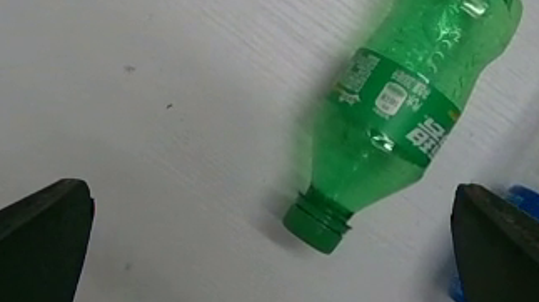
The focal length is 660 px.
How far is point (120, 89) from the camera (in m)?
0.340
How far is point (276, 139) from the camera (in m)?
0.350
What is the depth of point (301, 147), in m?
0.353
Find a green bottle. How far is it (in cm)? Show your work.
Pixel: (413, 100)
Edge pixels: (344, 66), (447, 134)
Apparent span = √((447 - 344)² + (134 - 66)²) = 123 px
Real span ≈ 5.8 cm
Distance from the camera = focal length × real span / apparent span = 660 × 5.8 / 123 = 31.1 cm
